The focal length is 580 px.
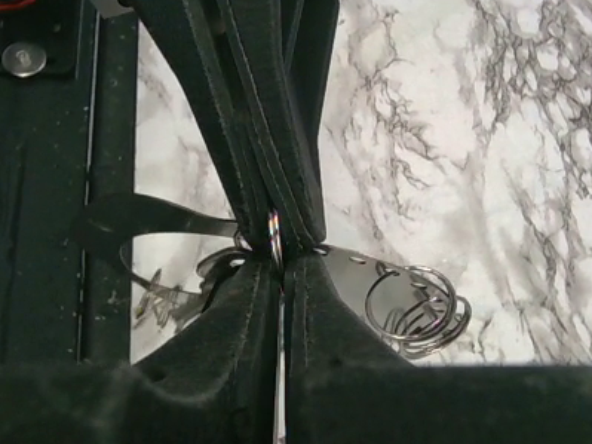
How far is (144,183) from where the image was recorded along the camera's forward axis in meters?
0.409

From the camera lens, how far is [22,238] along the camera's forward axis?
15.01 inches

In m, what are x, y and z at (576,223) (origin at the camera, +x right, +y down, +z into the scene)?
(0.223, 0.001, 0.456)

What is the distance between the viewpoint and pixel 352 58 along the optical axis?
1.565ft

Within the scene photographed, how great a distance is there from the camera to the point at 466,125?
0.472 meters

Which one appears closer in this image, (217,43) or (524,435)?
(524,435)

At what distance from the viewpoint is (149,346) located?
0.371 m

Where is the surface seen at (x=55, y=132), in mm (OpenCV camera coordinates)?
(-169, -63, 411)

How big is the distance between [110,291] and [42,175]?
9.4cm

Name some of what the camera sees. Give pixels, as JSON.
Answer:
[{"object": "thin grey keyring", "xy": [276, 226]}]

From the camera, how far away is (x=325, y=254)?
14.6 cm

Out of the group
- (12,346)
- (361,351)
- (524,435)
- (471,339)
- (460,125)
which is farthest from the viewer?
(460,125)

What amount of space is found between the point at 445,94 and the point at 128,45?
0.855 feet

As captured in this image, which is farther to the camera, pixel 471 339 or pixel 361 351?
pixel 471 339

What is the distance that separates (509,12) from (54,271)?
1.469 ft

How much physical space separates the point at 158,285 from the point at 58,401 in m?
0.358

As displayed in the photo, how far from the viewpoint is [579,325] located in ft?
1.393

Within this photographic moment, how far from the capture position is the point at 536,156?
47.3cm
